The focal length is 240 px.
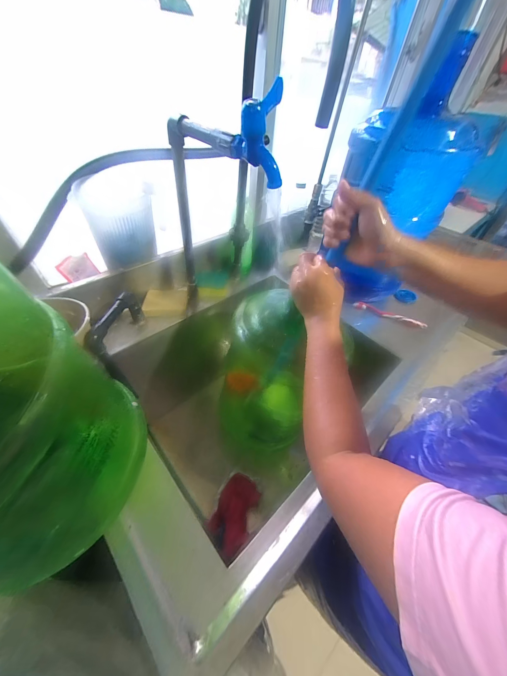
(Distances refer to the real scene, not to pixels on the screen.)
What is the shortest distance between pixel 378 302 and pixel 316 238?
0.393m

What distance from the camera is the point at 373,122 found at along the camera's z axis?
1.580 ft

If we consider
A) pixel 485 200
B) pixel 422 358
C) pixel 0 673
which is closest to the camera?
pixel 0 673

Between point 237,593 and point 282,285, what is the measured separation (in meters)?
0.662

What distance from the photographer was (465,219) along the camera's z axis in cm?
143.0

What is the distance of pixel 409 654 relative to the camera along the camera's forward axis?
0.139 meters

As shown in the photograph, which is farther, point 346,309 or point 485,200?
point 485,200

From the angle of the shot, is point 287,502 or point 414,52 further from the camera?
point 414,52

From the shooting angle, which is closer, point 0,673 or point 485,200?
point 0,673

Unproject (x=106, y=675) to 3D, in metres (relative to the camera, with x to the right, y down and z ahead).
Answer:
(-0.197, 0.450, 0.319)

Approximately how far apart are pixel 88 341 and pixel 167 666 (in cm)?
42.8

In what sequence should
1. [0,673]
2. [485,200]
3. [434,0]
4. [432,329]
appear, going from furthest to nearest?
[485,200] > [434,0] > [432,329] > [0,673]

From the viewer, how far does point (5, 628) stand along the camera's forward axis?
0.882 ft

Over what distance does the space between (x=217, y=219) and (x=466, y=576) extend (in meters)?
0.769

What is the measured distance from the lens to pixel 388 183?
1.792 feet

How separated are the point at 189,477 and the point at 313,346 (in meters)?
0.545

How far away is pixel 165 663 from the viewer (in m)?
0.250

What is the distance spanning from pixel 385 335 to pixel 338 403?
15.33 inches

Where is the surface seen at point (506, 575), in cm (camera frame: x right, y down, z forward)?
(11.6, 10.9, 11.1)

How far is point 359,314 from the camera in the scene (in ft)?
2.159

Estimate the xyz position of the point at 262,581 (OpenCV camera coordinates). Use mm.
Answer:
(10, 298, 294)

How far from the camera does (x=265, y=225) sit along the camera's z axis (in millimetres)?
787

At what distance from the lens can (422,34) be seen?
79.9 cm
